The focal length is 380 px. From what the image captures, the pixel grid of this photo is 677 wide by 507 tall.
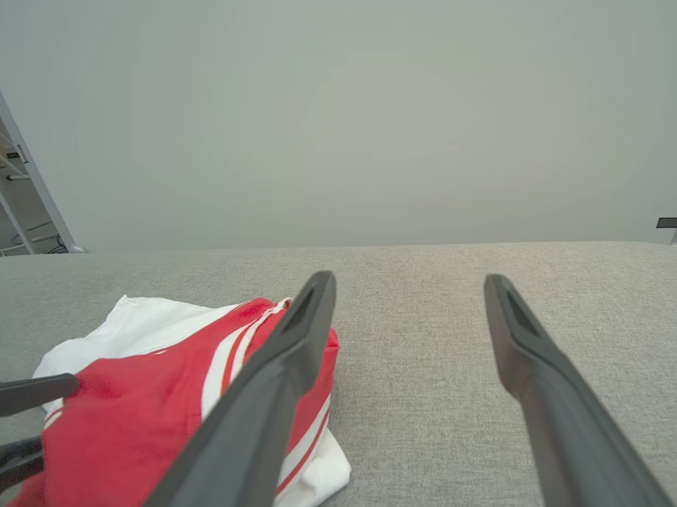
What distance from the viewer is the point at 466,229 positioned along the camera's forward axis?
64.2 cm

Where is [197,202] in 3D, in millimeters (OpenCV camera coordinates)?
(-255, -95, 732)

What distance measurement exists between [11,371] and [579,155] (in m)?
0.71

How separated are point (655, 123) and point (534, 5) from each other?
0.26 m

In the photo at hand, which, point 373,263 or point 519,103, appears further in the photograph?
point 519,103

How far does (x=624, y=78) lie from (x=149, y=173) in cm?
79.6

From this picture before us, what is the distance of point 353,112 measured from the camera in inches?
23.04

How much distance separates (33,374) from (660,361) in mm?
469

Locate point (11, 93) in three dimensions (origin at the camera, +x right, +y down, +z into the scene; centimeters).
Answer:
(-55.8, -27.6, 69.8)

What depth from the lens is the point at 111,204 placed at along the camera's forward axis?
77.7 cm

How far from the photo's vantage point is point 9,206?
136.3 cm

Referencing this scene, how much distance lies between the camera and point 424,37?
1.674 feet

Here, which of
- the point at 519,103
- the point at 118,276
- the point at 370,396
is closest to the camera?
the point at 370,396

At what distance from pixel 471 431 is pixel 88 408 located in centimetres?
19.3

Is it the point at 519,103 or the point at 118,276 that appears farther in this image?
the point at 519,103

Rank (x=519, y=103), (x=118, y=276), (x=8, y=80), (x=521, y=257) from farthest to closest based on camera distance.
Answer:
(x=8, y=80) > (x=519, y=103) > (x=118, y=276) > (x=521, y=257)

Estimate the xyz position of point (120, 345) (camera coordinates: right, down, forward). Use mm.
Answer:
(-170, 72, 320)

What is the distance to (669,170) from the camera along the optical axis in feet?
1.70

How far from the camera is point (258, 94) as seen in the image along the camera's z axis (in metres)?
0.60

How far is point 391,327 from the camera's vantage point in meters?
0.30

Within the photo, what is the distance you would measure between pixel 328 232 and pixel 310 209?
2.12 inches

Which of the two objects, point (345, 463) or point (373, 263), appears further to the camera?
point (373, 263)

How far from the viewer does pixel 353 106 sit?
58.0cm
